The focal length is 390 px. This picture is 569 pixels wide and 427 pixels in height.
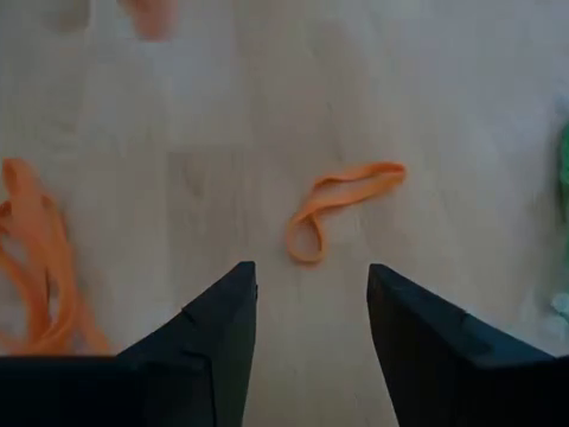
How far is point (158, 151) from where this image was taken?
0.183 m

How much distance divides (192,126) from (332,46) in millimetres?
103

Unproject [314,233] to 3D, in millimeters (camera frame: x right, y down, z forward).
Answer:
(13, 9, 172)

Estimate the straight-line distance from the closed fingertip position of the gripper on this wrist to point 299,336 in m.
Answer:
0.050

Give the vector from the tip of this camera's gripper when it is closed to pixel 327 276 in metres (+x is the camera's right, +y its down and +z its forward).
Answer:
(0.011, 0.008, 0.054)

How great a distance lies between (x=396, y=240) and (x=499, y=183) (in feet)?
0.226

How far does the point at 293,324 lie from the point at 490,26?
24.3 cm

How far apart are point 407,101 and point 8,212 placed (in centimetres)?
20.7

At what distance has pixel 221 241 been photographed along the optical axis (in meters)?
0.165

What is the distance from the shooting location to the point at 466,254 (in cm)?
17.6

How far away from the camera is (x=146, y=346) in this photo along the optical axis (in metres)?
0.061

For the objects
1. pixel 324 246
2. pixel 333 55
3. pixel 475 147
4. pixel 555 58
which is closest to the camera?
pixel 324 246

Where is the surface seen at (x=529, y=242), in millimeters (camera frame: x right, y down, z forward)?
(115, 14, 183)

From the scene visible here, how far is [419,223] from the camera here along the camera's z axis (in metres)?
0.181

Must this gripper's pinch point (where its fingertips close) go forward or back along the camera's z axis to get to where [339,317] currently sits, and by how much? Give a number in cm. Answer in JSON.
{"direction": "forward", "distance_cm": 4.6}

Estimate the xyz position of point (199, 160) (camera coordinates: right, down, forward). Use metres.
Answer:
(-0.041, -0.025, 0.183)

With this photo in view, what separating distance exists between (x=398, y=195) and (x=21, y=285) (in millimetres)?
168

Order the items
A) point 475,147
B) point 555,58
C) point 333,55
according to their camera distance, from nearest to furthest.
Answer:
point 475,147, point 333,55, point 555,58

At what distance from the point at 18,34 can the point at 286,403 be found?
0.239 m

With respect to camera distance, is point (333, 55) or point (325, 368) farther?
point (333, 55)

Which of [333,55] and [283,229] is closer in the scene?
[283,229]

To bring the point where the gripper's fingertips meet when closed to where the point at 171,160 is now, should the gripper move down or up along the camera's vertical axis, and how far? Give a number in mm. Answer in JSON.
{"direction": "up", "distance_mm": 44}

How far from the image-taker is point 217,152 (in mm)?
187

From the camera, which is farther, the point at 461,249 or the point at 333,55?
the point at 333,55

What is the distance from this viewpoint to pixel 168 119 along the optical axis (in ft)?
0.635

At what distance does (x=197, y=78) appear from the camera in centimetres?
20.9

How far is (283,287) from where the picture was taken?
6.24 inches
